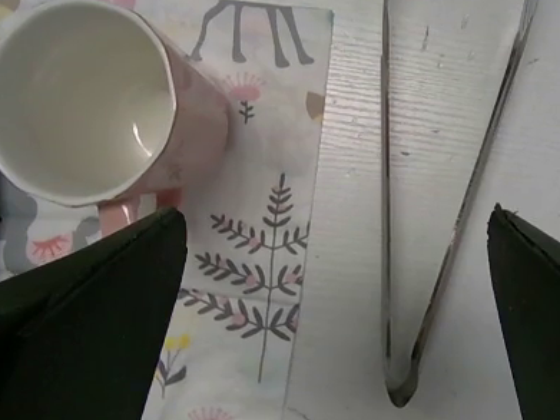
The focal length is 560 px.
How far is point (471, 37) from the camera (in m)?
0.330
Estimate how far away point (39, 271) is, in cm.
9.9
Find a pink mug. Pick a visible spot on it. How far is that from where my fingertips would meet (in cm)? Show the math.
Where the fingertips would meet: at (336, 221), depth ≈ 14.9 cm
Pink mug: at (99, 118), depth ≈ 26.3 cm
Ahead = object depth - fingertip depth = 26.3 - 14.9 = 11.4 cm
Right of the fingertips ≈ -11.7 cm
Down from the fingertips ≈ -3.6 cm
Total distance = √(ahead² + right² + down²) = √(11.4² + (-11.7)² + (-3.6)²) = 16.7 cm
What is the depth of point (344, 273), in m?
0.324
